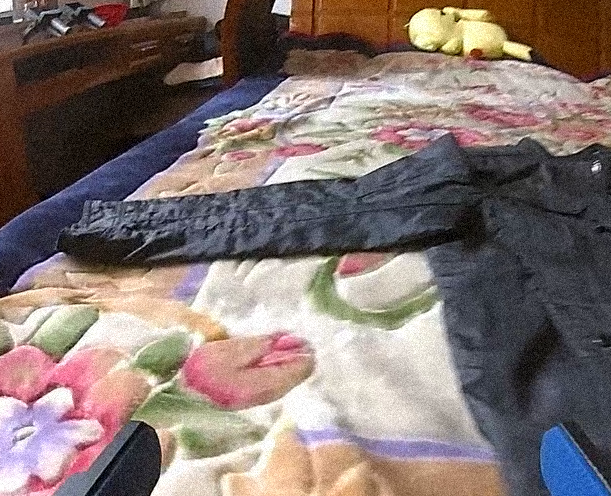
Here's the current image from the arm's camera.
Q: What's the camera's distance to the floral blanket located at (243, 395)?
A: About 23.5 cm.
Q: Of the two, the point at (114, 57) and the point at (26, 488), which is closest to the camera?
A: The point at (26, 488).
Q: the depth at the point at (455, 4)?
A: About 160.0 cm.
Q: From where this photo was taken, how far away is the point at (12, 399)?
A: About 23.8 cm.
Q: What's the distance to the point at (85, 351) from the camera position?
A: About 27.6 cm.
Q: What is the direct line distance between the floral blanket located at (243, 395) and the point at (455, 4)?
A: About 185.5 cm.
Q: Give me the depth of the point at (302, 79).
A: About 122.0 cm.
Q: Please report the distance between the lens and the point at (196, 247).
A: About 40.1 cm.
